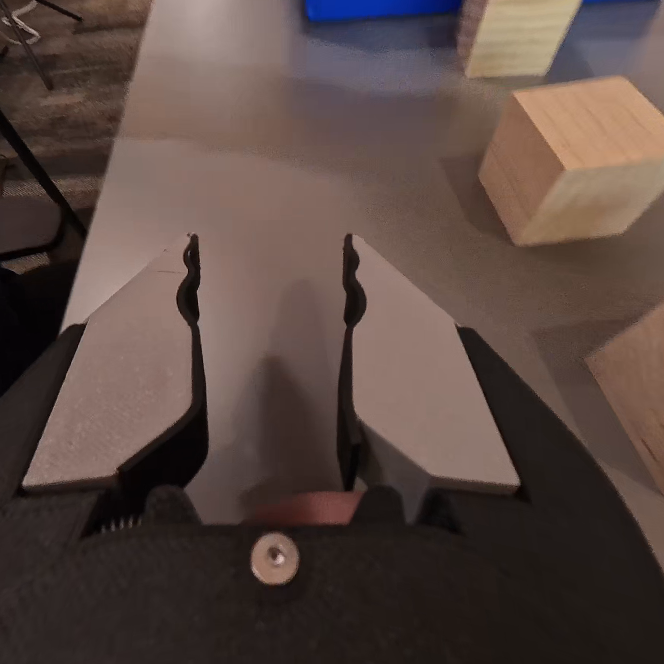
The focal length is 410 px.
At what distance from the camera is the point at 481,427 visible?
0.255 feet

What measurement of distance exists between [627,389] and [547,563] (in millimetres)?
134

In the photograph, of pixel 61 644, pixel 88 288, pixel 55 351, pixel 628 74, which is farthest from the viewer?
pixel 628 74

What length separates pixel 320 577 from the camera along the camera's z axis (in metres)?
0.053

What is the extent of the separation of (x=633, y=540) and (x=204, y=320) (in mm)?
163

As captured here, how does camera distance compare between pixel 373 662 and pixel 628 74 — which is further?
pixel 628 74

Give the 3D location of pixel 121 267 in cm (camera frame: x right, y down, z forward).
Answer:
(-11.2, -3.5, 20.0)

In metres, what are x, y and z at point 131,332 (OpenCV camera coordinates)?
(-0.044, -0.001, 0.085)

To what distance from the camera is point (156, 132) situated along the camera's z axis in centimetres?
24.5

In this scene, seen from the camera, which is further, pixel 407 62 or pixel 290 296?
pixel 407 62

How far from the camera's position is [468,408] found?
3.18 inches

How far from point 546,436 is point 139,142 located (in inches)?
10.64

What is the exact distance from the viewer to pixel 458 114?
255 millimetres

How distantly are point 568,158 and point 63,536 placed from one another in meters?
0.198

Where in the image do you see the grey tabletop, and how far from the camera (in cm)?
(260,115), 25.4 cm

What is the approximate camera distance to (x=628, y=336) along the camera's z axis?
0.537 feet

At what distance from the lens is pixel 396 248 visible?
211 millimetres

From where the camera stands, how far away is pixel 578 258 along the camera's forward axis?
21.1 centimetres
